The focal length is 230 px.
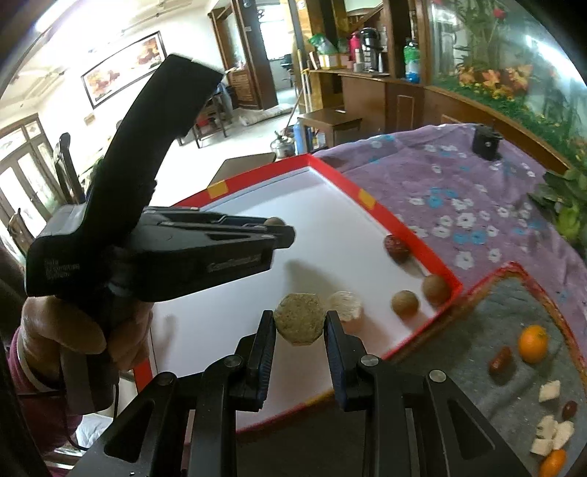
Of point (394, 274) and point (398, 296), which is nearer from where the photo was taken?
point (398, 296)

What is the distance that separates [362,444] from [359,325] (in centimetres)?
8.8

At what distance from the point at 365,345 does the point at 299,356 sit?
4.9 centimetres

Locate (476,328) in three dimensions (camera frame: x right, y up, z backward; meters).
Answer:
(0.152, -0.057, -0.139)

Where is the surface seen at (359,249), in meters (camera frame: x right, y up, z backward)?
(0.060, 0.011, -0.209)

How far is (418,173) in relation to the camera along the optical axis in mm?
280

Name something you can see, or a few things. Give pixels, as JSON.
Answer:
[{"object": "brown fruit", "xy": [274, 221]}, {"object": "grey mat tray", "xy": [514, 293]}]

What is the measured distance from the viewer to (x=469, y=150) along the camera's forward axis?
1.047 feet

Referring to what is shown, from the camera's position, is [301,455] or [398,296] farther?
[398,296]

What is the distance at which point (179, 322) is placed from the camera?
18.0cm

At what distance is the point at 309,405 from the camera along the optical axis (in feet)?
0.430

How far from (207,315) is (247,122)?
10.486 ft

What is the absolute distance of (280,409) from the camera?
13.2 centimetres

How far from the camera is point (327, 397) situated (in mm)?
132

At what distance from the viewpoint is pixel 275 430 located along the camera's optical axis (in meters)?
0.123

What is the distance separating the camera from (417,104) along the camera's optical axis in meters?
0.982

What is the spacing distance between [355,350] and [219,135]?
3210 millimetres
